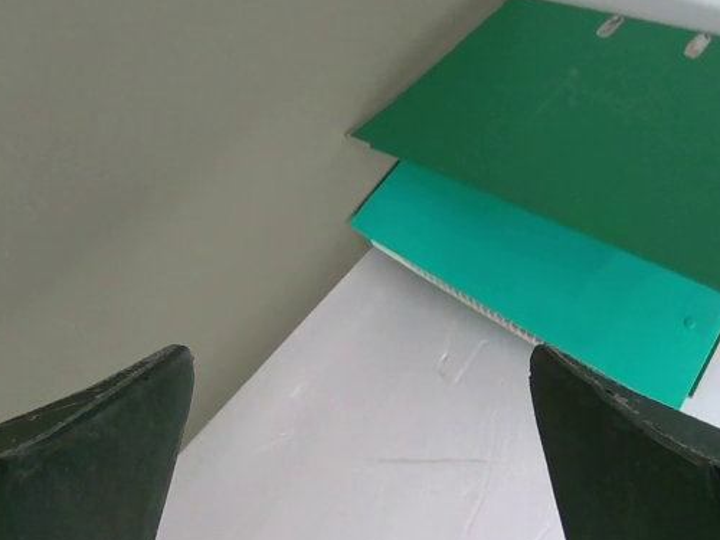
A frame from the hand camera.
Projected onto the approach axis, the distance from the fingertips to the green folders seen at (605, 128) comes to twenty-nine centimetres.
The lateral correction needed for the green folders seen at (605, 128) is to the right.
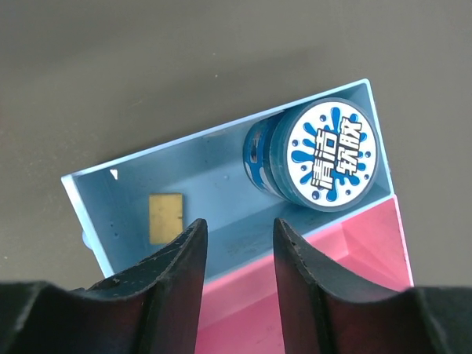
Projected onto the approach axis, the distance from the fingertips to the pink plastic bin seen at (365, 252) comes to four centimetres.
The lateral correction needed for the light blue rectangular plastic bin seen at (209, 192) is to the left.
